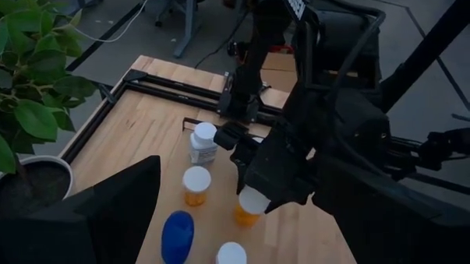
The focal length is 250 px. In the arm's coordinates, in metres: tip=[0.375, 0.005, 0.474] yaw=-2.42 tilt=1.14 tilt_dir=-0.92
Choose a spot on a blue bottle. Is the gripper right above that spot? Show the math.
Blue bottle: at (178, 233)
Where the gripper would land: below the image
Gap right in the image ~ -0.032 m
Gap up in the image ~ 0.067 m
Image right, in the arm's axes = (cos(yaw), sin(yaw)) = (cos(-2.42), sin(-2.42)) = (-0.751, -0.661)
Image up, in the arm's axes = (-sin(yaw), cos(yaw)) = (0.661, -0.751)
Move = gap right * image right + gap up * image up = -0.032 * (-0.751, -0.661) + 0.067 * (0.661, -0.751) = (0.068, -0.029) m
Goal = tip + move = (0.375, 0.005) + (0.068, -0.029) = (0.443, -0.024) m
Length of the move = sqrt(0.068**2 + (-0.029)**2) = 0.074 m
Lined up (within 0.02 m)? 0.074 >= 0.02, so no
